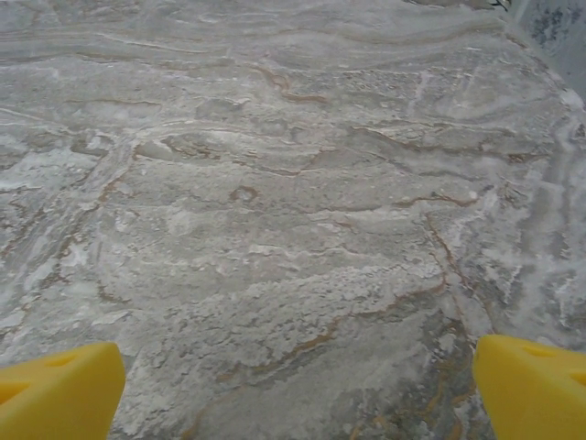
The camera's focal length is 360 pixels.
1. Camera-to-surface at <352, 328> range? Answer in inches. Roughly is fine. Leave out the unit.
6
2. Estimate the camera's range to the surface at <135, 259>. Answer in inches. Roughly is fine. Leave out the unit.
7
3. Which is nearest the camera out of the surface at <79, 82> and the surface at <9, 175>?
surface at <9, 175>
